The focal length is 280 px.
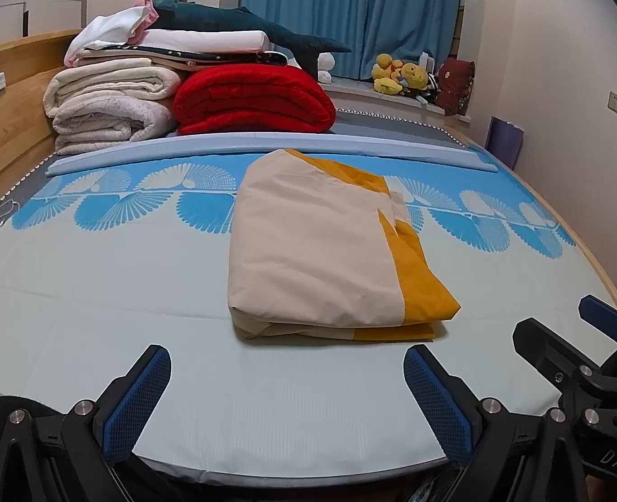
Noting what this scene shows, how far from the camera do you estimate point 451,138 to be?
1.324 m

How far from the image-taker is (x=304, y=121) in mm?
919

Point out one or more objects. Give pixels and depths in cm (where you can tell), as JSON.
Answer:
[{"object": "bed", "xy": [85, 303], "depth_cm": 32.5}, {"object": "dark plush shark", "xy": [228, 18]}, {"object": "red blanket", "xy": [253, 99], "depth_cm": 83.5}]

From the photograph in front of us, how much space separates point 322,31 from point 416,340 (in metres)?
2.091

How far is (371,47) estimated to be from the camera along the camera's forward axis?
1635mm

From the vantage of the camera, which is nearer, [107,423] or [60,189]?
[107,423]

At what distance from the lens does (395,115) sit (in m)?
1.391

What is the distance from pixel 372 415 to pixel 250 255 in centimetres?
23.0

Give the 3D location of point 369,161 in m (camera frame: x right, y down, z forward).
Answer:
(0.197, -0.284, 0.843)

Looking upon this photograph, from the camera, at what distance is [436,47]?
1562 mm

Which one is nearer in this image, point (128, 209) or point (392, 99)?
point (128, 209)

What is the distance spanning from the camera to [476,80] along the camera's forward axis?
1.195m

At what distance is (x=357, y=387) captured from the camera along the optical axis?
0.948 ft

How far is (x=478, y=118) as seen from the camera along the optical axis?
133.1cm

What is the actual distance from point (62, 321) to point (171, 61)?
3.060 ft

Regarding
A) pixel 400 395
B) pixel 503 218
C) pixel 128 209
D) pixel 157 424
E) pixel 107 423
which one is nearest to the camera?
pixel 107 423

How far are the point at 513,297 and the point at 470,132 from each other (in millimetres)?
1408

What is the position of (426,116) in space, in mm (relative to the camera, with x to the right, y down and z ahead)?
(693, -785, 1393)
